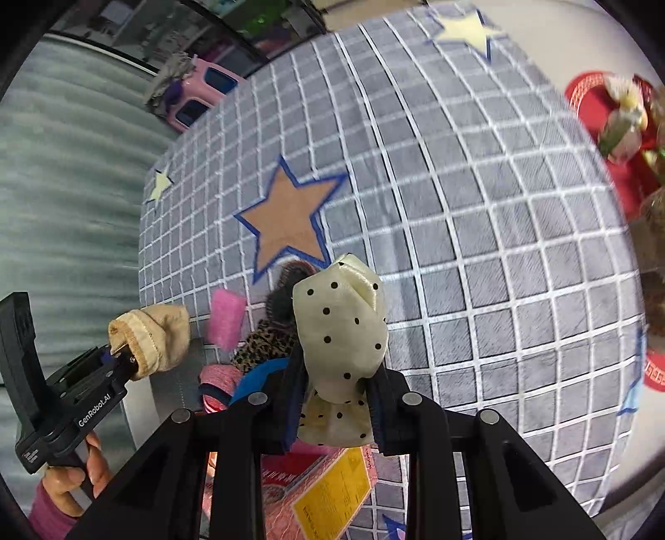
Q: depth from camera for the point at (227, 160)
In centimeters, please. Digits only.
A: 33
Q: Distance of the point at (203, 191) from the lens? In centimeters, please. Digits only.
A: 35
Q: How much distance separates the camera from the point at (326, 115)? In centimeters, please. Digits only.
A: 26
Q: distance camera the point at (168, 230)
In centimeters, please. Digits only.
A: 40
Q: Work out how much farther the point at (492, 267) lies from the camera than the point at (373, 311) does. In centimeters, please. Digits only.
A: 7
